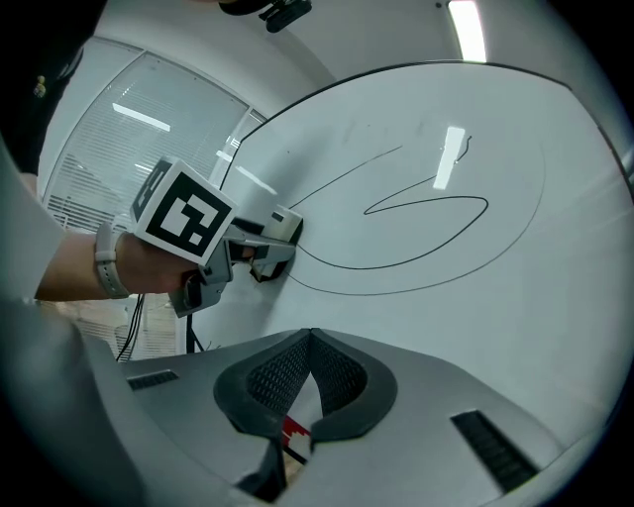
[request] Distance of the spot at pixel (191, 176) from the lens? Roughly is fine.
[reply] 3 inches.
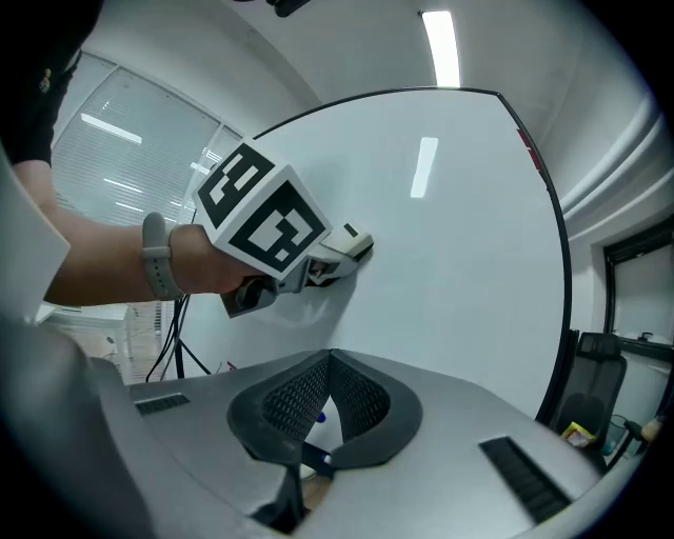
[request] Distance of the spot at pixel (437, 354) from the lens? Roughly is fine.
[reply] 8 inches.
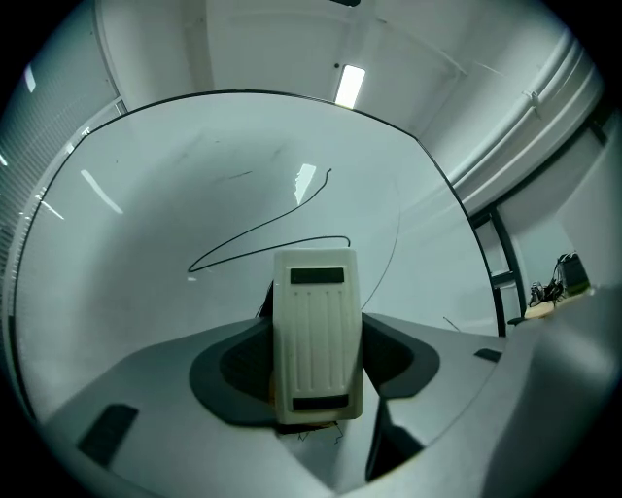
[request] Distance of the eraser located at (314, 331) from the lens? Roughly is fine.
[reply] 3 inches.
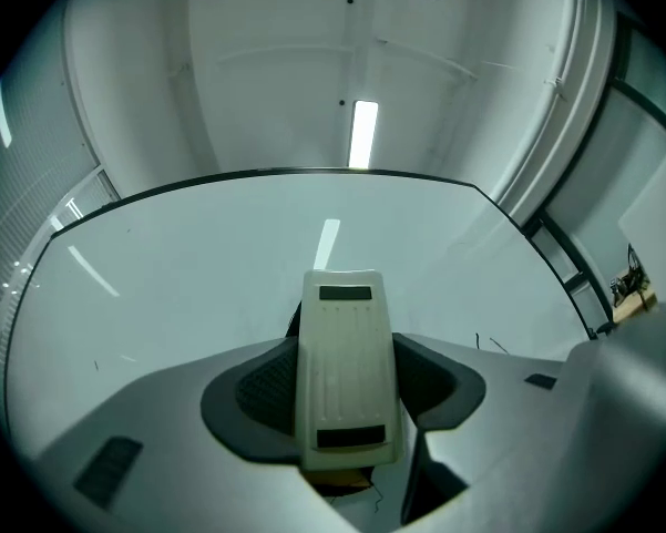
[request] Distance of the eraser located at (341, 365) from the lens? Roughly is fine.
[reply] 3 inches.
